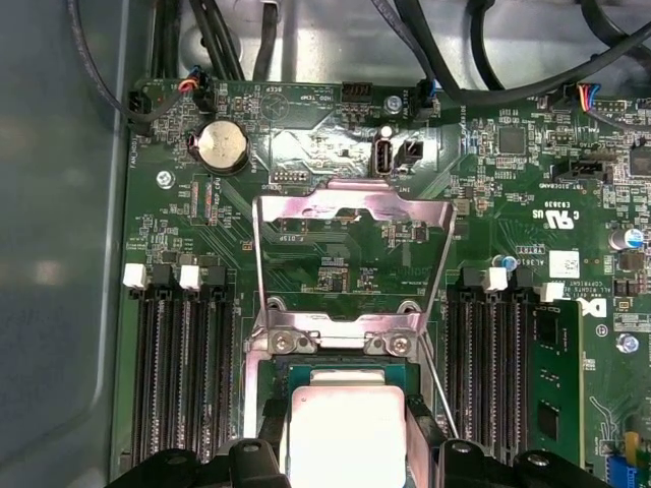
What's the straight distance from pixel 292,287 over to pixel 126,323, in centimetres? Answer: around 6.8 cm
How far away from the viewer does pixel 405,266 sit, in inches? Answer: around 6.6 in
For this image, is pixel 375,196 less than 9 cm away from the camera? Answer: nope
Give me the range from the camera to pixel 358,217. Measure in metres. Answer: around 0.169 m
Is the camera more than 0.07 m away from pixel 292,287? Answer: yep
